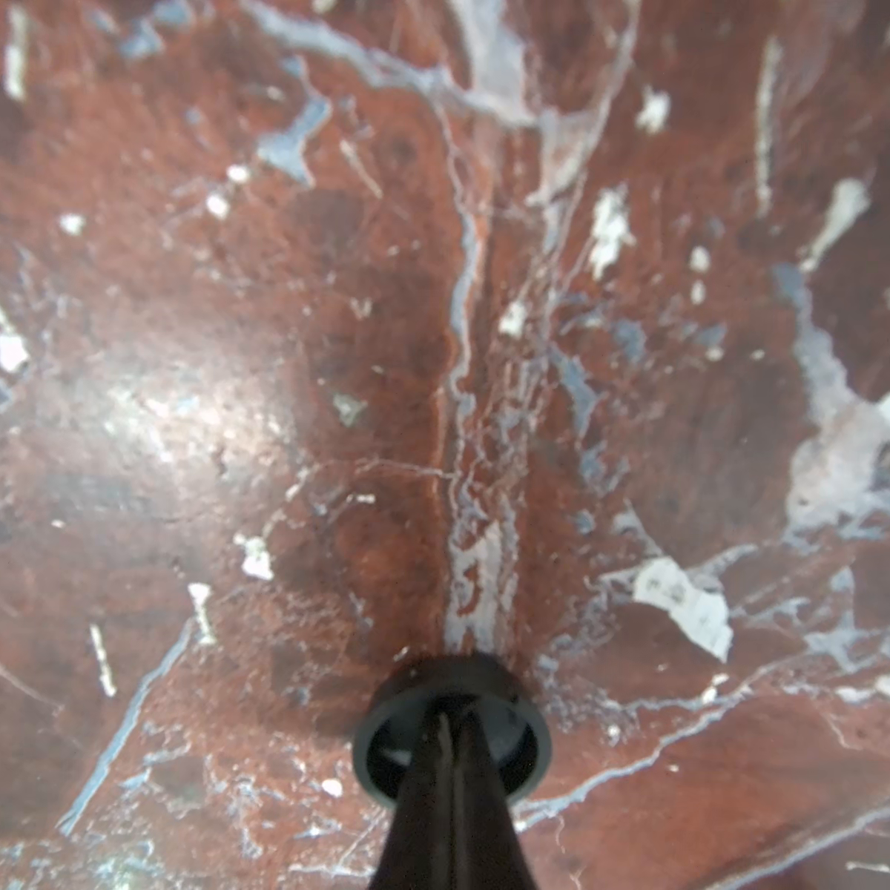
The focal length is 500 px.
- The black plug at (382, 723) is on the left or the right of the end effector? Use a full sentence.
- From the hand's current position, the black plug at (382, 723) is to the left.
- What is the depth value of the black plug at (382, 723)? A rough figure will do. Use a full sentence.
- The estimated depth of the black plug at (382, 723) from the camera is 9cm.
